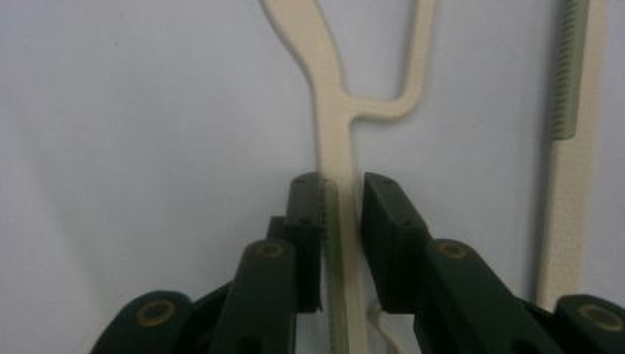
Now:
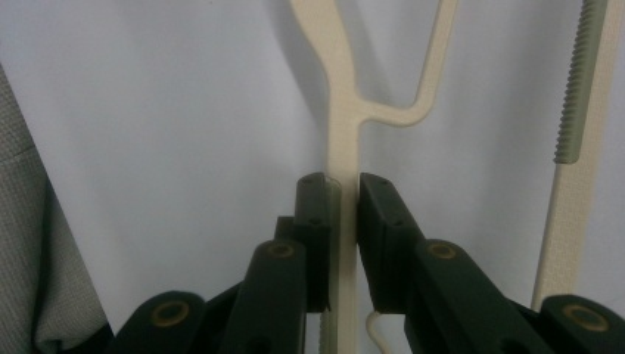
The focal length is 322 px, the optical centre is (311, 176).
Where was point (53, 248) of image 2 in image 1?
out of view
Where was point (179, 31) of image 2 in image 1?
[83, 78]
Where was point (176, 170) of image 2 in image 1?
[85, 251]
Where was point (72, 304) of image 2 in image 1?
out of view
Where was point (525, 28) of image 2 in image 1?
[507, 55]
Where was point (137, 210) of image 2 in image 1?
[37, 305]
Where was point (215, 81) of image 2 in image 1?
[130, 138]
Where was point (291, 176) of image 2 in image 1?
[228, 252]
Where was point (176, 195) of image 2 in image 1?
[86, 283]
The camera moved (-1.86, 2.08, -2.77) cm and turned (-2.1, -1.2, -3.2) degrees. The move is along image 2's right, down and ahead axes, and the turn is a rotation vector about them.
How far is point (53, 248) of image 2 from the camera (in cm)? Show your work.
Match in image 1: out of view, so can't triangulate
Depth: about 22.1 cm
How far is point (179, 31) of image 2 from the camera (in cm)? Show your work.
Match in image 1: (83, 78)
Lens distortion: small
With the camera's turn undone = (83, 78) rotated by (2.1, 1.2, 3.2) degrees = (96, 54)
Parallax in x = 96 - 179 = -83 px
Pixels from centre = 96 - 311 = -215 px
Depth = (focal length * move right - pixels from centre * move ahead) / parallax = (322 * (-1.86) - (-215) * (-2.77)) / (-83) = (-598.92 - 595.55) / (-83) = -1194.47 / (-83) = 14.4 cm
